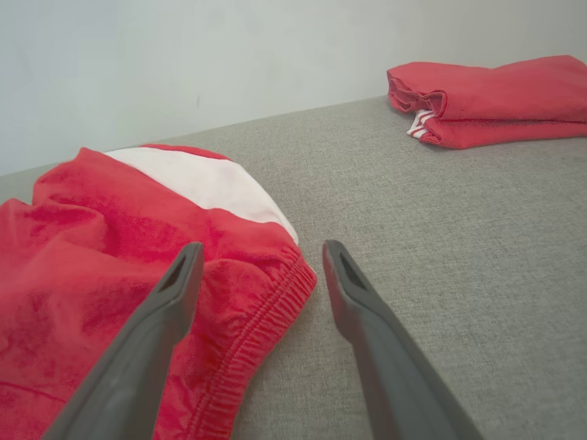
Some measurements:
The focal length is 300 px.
depth at the spot at pixel (237,396):
0.118m
depth at the spot at pixel (297,360):
0.135m
depth at the spot at pixel (433,290):
0.154m
depth at the spot at pixel (177,237):
0.158m
